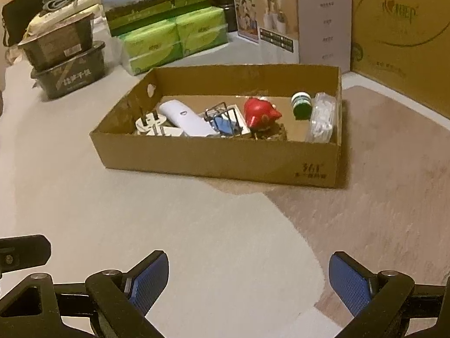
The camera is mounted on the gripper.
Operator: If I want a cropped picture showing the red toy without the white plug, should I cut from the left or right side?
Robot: Left.
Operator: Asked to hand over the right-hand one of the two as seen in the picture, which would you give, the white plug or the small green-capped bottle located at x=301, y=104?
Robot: The small green-capped bottle.
